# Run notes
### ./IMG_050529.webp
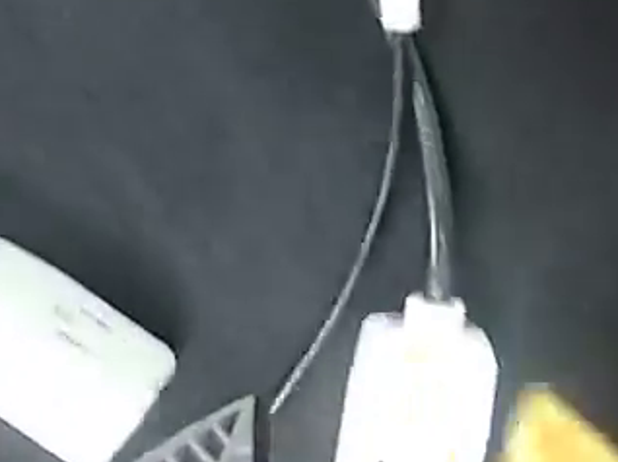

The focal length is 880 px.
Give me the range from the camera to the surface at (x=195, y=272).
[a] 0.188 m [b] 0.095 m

[a]

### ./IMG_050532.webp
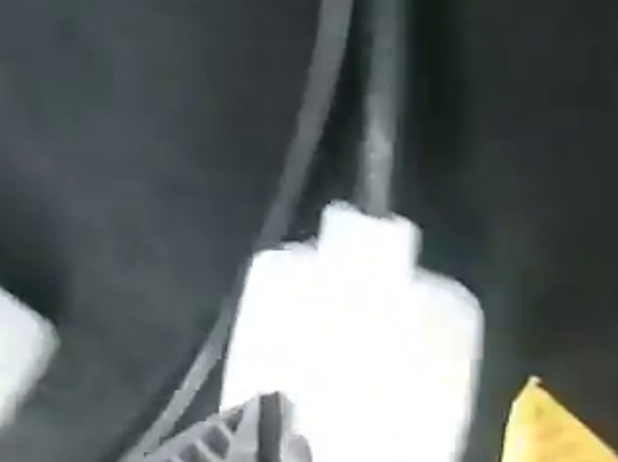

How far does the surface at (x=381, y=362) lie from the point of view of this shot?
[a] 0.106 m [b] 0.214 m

[a]

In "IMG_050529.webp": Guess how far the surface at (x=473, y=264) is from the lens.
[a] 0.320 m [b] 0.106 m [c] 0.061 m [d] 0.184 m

[d]

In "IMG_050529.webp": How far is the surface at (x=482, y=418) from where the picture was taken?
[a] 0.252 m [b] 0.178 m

[b]

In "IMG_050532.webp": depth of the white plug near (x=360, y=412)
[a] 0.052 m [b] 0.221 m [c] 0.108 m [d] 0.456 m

[c]

